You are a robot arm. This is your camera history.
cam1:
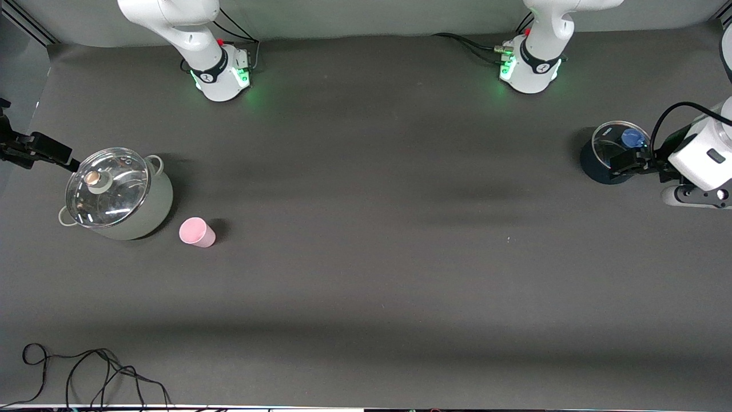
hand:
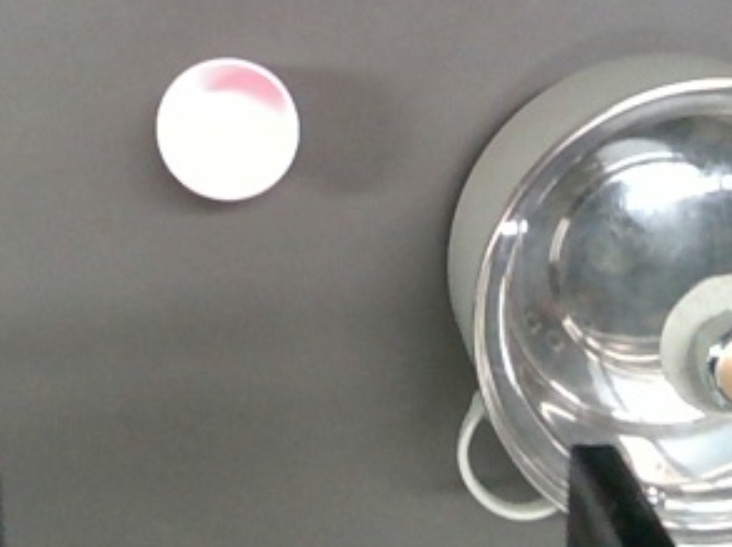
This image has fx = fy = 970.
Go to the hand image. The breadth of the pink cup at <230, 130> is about 8.5 cm.
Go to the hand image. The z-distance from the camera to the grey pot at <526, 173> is 47.4 cm.
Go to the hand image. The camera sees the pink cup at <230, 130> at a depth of 58.5 cm.
